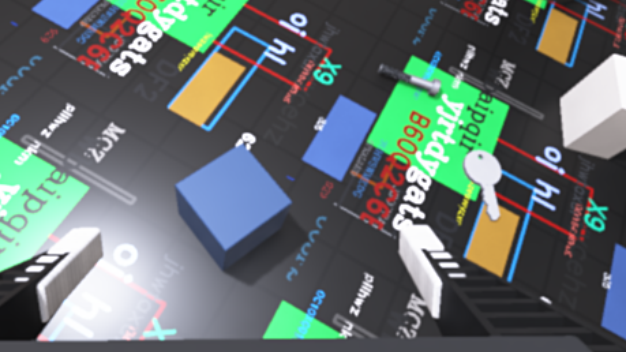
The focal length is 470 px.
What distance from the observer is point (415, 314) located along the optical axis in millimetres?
245

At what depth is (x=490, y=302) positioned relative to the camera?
0.09 m

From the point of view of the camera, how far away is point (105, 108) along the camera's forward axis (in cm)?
25.7

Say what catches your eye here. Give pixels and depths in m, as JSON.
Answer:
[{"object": "block", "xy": [232, 205], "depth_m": 0.208}, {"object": "key", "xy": [483, 178], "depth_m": 0.286}, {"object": "bolt", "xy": [412, 79], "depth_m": 0.301}]

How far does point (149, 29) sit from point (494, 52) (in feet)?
0.78

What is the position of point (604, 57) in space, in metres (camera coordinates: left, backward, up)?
(-0.217, -0.359, 0.088)

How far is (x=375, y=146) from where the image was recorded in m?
0.28

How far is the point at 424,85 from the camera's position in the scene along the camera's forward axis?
0.991ft

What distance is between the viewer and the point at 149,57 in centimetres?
27.6

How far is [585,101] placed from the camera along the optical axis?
0.998ft

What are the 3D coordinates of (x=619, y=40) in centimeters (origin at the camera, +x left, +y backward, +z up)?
(-23.5, -37.1, 10.5)

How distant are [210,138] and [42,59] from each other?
4.25 inches

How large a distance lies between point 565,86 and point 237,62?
9.03 inches

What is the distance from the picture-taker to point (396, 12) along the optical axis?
1.099 ft
